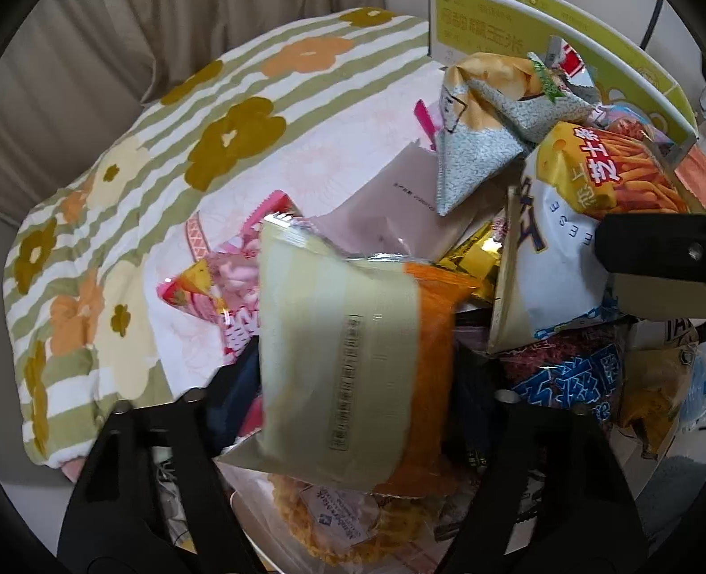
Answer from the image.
Which object lies further away from the lens, the flowered striped blanket at (x=142, y=175) or the surface at (x=463, y=64)? -> the flowered striped blanket at (x=142, y=175)
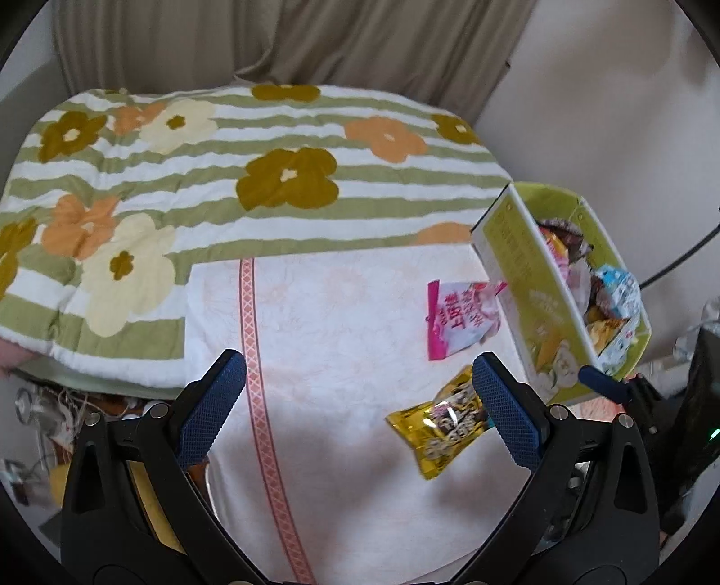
Which object lies further away from the lens, the surface at (x=230, y=139) or the surface at (x=234, y=224)? -> the surface at (x=230, y=139)
